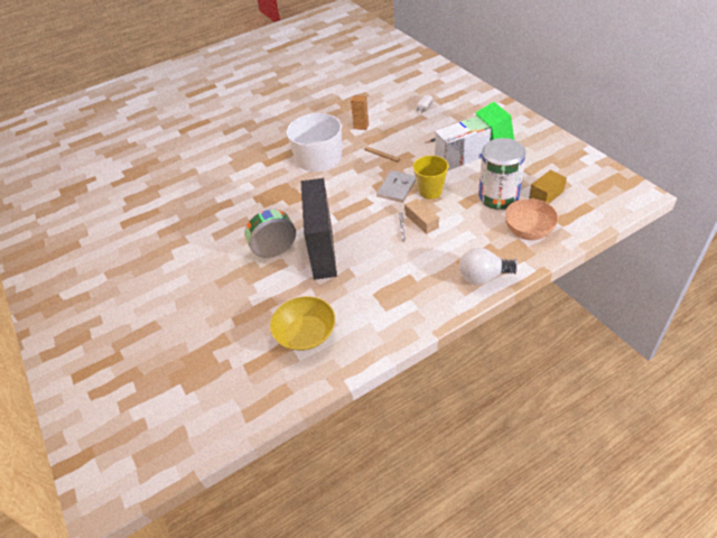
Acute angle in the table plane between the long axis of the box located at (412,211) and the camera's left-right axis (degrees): 57
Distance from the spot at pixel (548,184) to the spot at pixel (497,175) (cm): 11.2
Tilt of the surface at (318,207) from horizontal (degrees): 0
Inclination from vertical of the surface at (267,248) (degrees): 0
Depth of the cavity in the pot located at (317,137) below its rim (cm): 6.3
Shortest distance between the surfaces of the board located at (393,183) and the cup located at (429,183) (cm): 1.4
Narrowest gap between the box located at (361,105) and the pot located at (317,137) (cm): 6.3
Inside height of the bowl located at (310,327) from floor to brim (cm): 2.7
